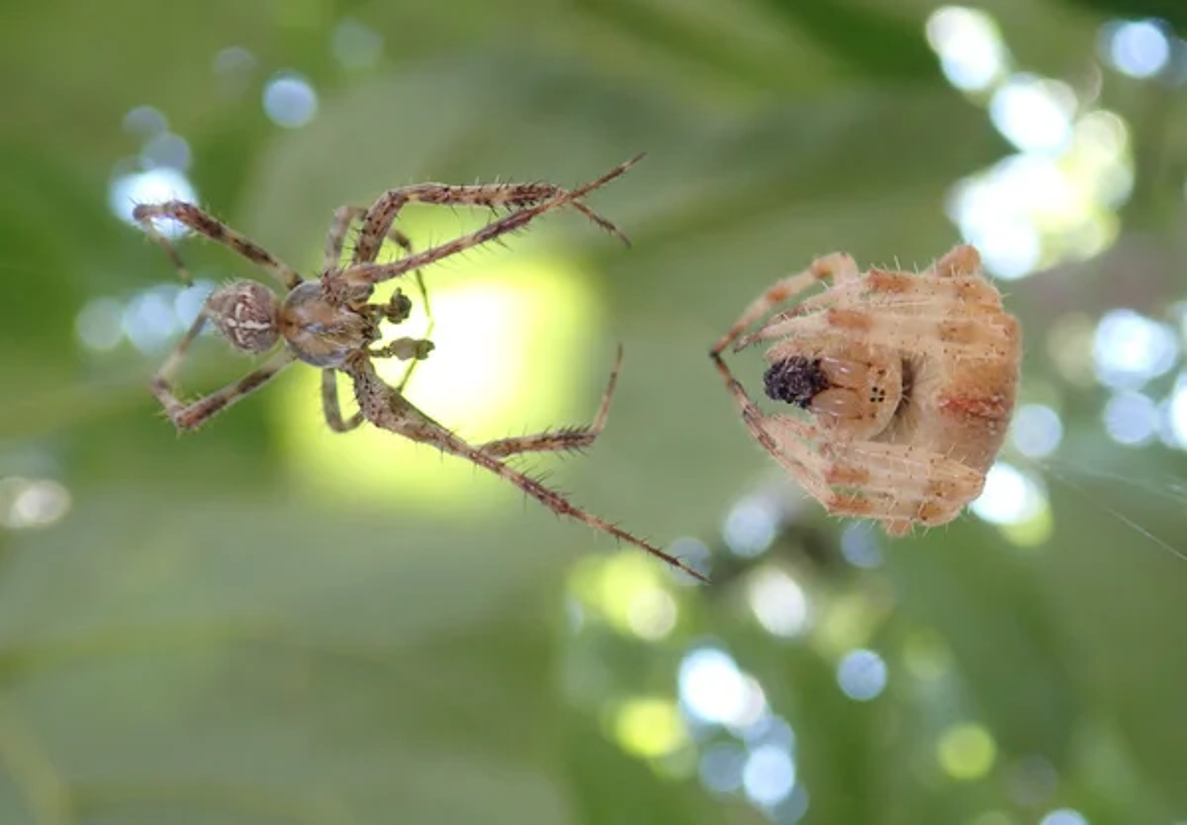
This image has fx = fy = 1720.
**How far would I have to move to get from the tan spider at (355,325) to the point at (394,161) in a straight line?
[A] 50 mm
[B] 24 mm**
[B]

**Distance of the point at (863,331) from the lens?
[A] 110 mm
[B] 58 mm**
[B]

**More than 30 mm between the camera and the tan spider at (355,325)?
[A] No
[B] Yes**
[B]

**Is it the case that the point at (853,424) lies farther from the camera than the point at (394,161)?
[A] Yes
[B] No**
[B]

**Need depth of the point at (827,414) from the camera.
[A] 58 mm
[B] 91 mm**
[A]

